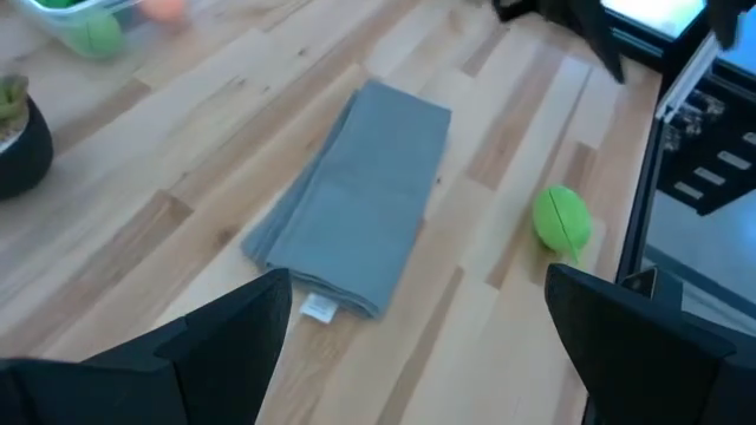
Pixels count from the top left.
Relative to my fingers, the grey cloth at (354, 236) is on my left.
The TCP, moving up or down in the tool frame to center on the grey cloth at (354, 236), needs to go 7.3 cm down.
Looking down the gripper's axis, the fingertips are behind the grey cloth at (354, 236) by 20.7 cm.
